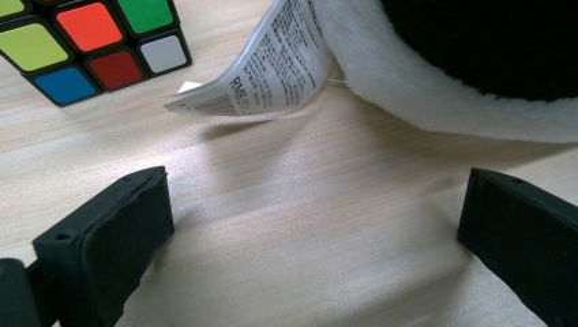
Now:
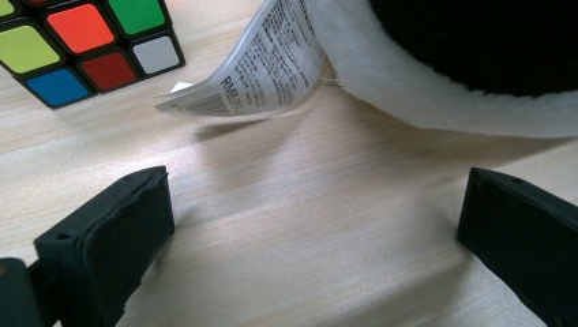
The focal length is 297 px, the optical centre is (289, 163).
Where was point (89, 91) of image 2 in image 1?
[96, 90]
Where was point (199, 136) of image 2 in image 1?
[206, 136]
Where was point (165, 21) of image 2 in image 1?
[173, 20]
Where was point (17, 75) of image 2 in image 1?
[25, 72]
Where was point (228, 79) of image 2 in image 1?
[237, 79]
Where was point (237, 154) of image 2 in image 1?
[244, 154]
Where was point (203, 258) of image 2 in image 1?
[209, 258]
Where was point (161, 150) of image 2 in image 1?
[167, 149]
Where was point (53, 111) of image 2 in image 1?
[60, 108]
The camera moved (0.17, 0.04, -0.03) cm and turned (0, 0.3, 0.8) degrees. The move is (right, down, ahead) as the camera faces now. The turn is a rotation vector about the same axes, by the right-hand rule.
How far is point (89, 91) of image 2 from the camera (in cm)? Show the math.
Same point in image 1: (96, 90)
Lens distortion: small
With the camera's turn undone = (96, 90) rotated by (0, -0.3, -0.8) degrees = (93, 92)
Shift in x = 93 - 89 = 4 px, too small to triangulate
Depth by eye ≈ 11.8 cm
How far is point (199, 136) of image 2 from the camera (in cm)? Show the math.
Same point in image 1: (206, 136)
Lens distortion: small
With the camera's turn undone = (206, 136) rotated by (0, -0.3, -0.8) degrees = (204, 137)
Shift in x = 204 - 199 = 5 px, too small to triangulate
Depth by eye ≈ 11.3 cm
